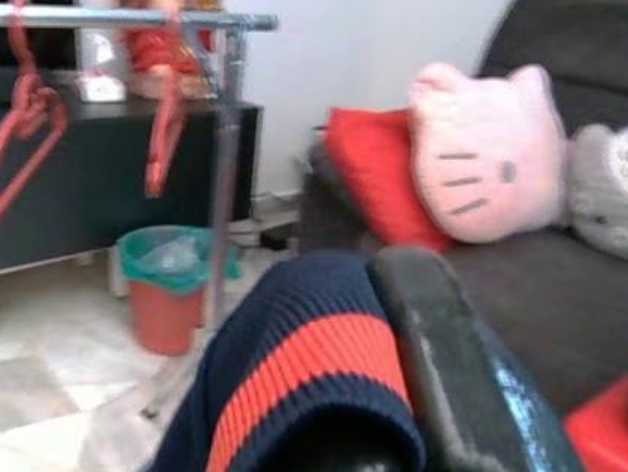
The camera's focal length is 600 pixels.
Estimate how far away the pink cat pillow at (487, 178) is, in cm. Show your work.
Real size ≈ 32.5 cm
Edge pixels: (487, 79), (487, 241)
Size in the image = 241 − 79 = 162 px
Distance from the camera = focal length × real size ÷ size in the image = 600 × 32.5 ÷ 162 = 120.4 cm
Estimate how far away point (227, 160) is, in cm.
89.0
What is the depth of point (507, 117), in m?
1.169
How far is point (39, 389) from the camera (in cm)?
132.2
